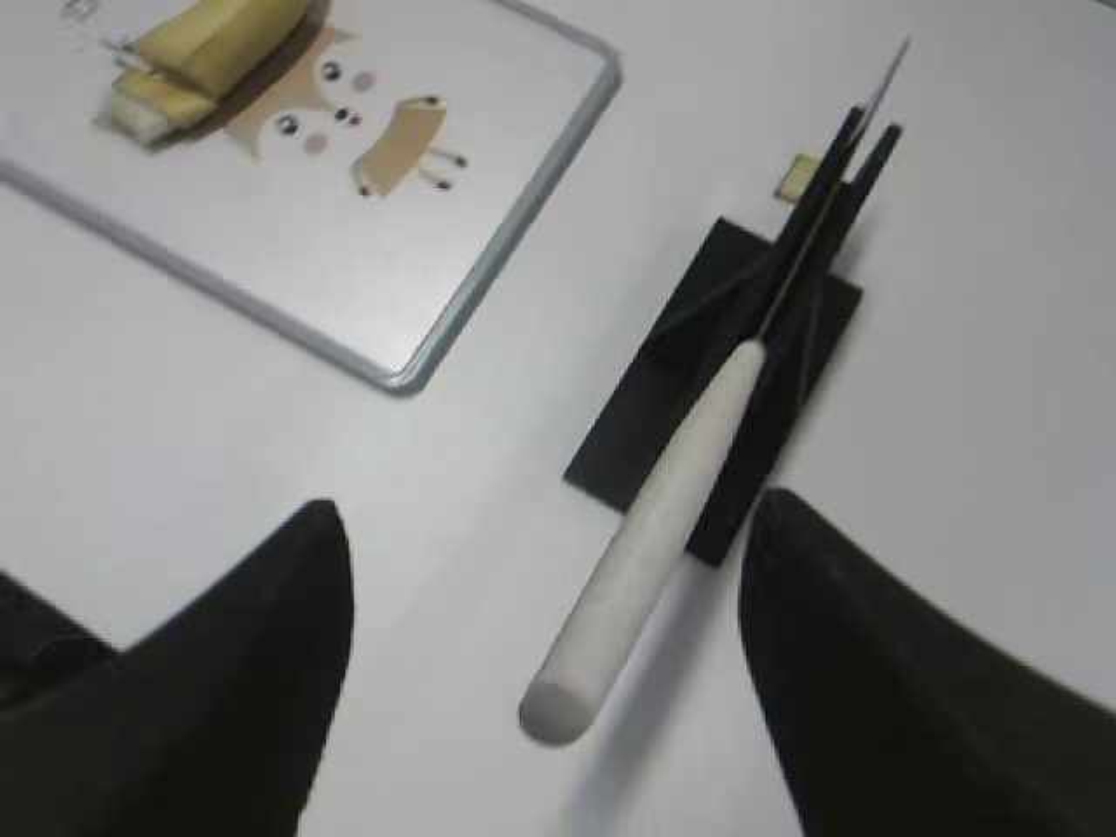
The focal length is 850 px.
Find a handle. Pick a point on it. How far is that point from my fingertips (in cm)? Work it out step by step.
Where the fingertips would meet: at (553, 564), depth ≈ 12.1 cm
Handle: at (564, 698), depth ≈ 22.4 cm
Ahead = object depth - fingertip depth = 22.4 - 12.1 = 10.3 cm
Right of the fingertips ≈ 0.2 cm
Down from the fingertips ≈ 5.6 cm
Total distance = √(ahead² + right² + down²) = √(10.3² + 0.2² + 5.6²) = 11.7 cm
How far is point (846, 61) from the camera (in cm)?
46.8
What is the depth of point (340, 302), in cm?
40.3
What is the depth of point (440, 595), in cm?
37.3
